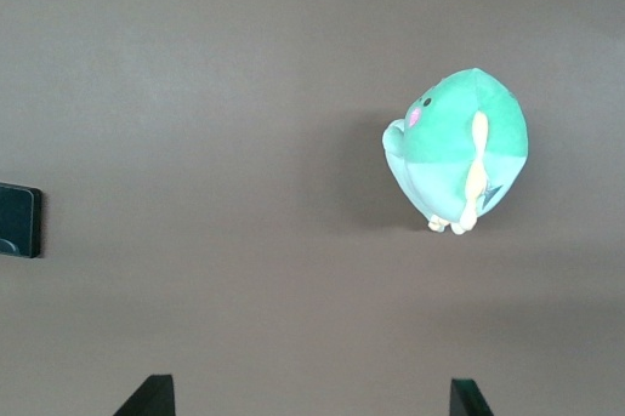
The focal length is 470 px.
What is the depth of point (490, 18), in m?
0.518
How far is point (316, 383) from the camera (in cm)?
58.8
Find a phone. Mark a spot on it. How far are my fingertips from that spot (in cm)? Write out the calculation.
Where the fingertips would meet: pixel (316, 389), depth: about 16.4 cm
Phone: pixel (6, 220), depth: about 55.5 cm
Forward = object depth - fingertip depth = 55.5 - 16.4 = 39.1 cm
Right of the fingertips: about -39.6 cm
Down from the fingertips: about -5.8 cm
Distance = sqrt(forward^2 + right^2 + down^2) = sqrt(39.1^2 + (-39.6)^2 + (-5.8)^2) = 56.0 cm
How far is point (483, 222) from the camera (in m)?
0.551
